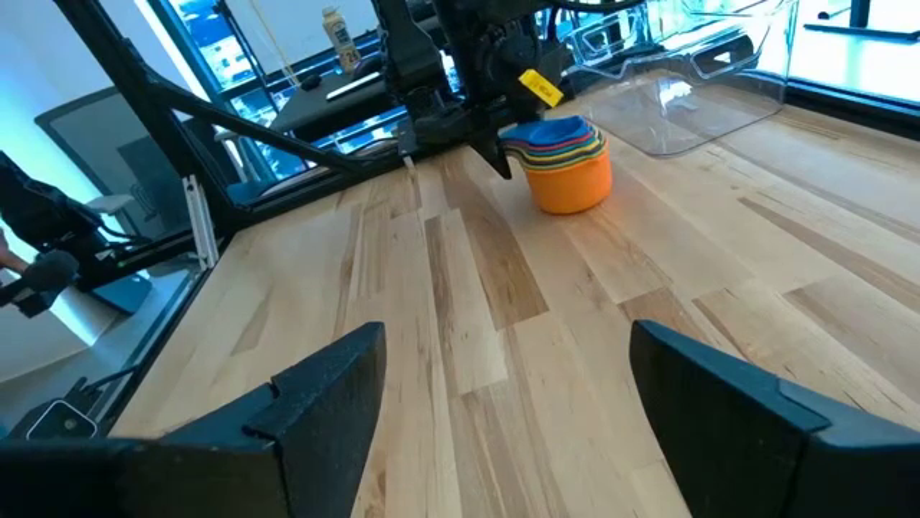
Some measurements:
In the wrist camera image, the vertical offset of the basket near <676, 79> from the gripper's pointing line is 6.2 centimeters up.
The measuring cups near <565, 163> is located 33.8 centimeters from the end effector's fingertips.
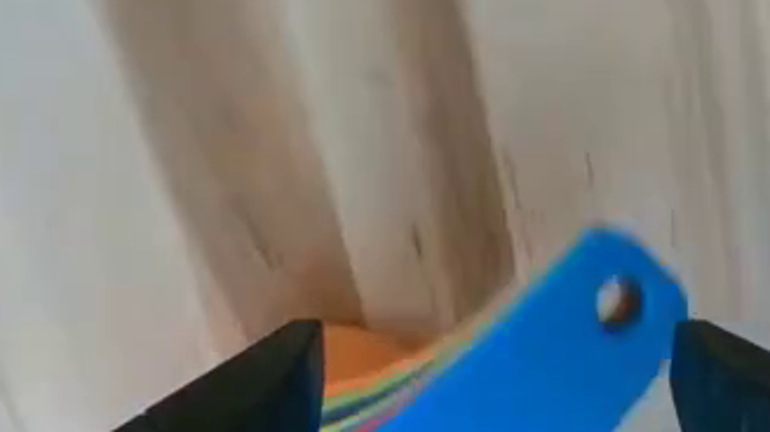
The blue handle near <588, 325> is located 3.7 centimeters from the end effector's fingertips.
